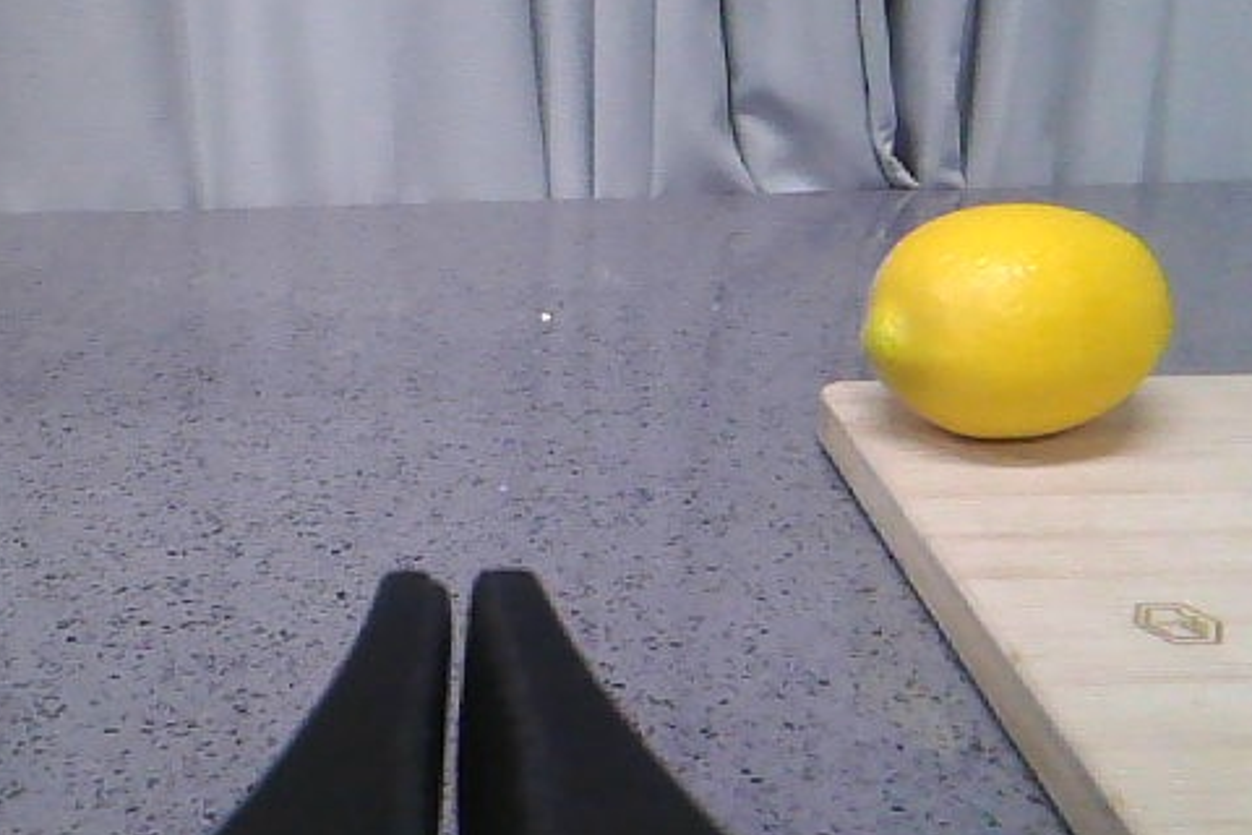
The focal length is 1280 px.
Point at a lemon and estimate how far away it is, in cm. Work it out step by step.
Pixel: (1018, 317)
Edges: (867, 320), (1172, 320)
Size in pixels = 1172 - 867 = 305 px
Real size ~ 7.9 cm
Distance from the camera = focal length * real size / size in pixels = 1280 * 7.9 / 305 = 33.2 cm
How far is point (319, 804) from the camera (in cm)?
7.4
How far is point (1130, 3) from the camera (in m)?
0.721
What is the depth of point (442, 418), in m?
0.436
